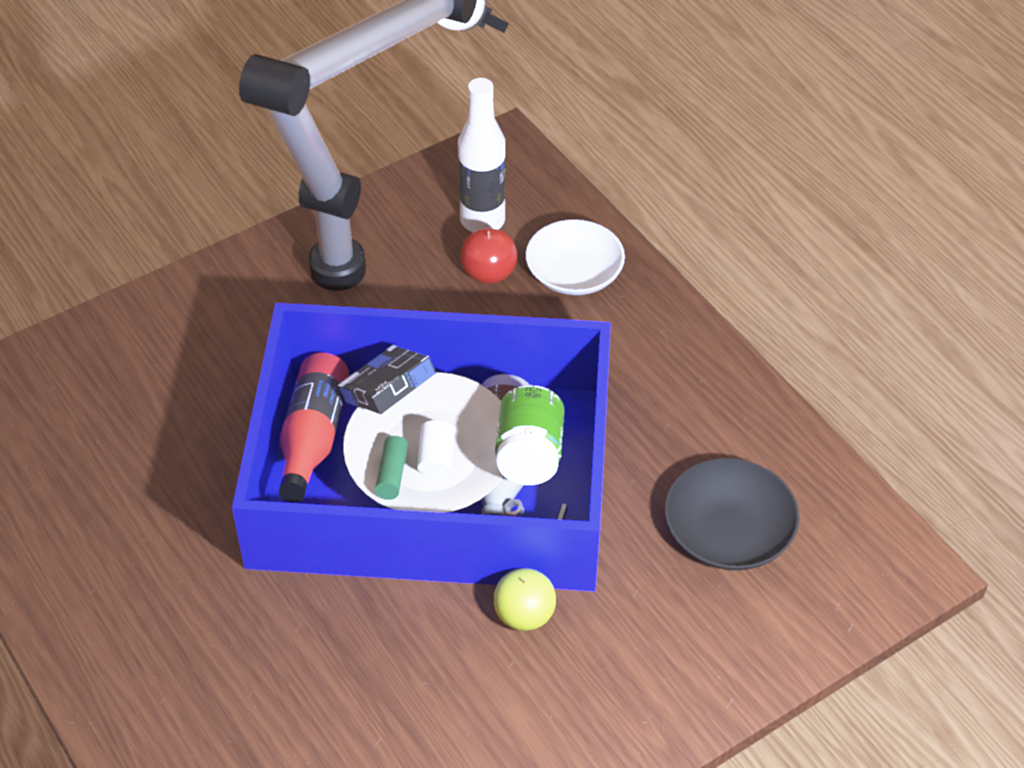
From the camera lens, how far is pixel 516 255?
7.539 ft

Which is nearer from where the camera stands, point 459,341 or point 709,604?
point 709,604

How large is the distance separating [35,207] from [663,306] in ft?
5.251

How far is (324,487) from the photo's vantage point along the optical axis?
2.109 metres

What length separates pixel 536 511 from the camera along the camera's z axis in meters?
2.088

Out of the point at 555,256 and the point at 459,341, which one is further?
the point at 555,256

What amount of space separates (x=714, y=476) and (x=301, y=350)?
0.524 metres

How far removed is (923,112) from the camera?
141.84 inches

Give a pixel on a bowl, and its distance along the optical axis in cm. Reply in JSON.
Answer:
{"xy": [732, 514], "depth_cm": 208.5}

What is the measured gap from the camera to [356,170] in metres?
3.493

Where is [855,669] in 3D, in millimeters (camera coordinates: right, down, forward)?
(377, 313, 1963)

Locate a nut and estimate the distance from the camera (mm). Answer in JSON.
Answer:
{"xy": [512, 504], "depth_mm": 2040}

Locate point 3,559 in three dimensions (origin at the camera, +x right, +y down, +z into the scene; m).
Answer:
(-0.582, 0.201, 2.048)

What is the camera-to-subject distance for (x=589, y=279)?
2.319 meters

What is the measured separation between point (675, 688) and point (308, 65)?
2.611 feet

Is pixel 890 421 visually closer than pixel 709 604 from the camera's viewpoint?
No

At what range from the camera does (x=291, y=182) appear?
3471mm

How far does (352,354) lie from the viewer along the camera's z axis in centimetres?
218.3

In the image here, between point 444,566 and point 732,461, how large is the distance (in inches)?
14.24
